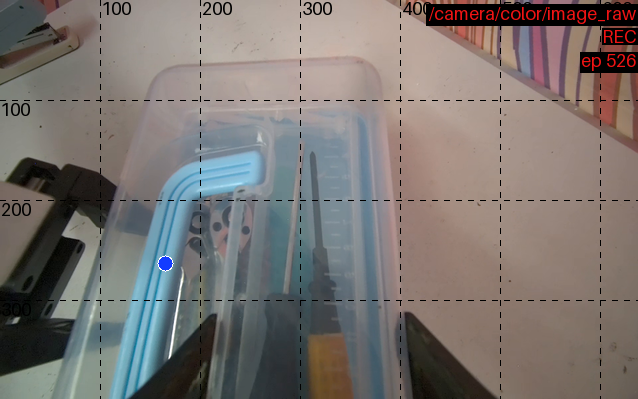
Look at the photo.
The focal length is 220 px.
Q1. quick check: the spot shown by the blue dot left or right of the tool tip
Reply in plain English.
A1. The spot shown by the blue dot is positioned to the gripper's left.

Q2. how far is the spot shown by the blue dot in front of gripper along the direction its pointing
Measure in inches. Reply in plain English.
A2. Along where the gripper points, the separation between its tips and the spot shown by the blue dot is 0.8 inches.

